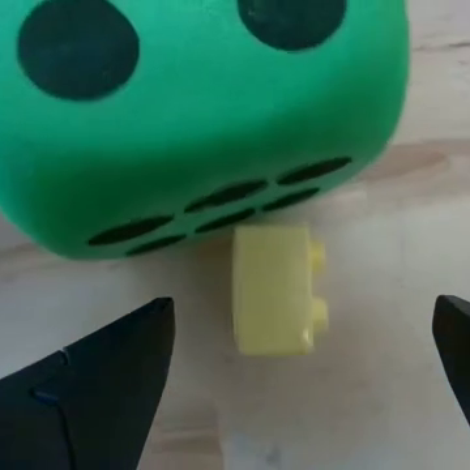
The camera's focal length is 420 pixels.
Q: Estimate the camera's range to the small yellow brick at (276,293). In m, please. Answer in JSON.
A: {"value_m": 0.107}
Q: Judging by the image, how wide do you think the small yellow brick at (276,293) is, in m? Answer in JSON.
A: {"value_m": 0.020}
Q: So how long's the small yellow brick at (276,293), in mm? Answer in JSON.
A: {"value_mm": 33}
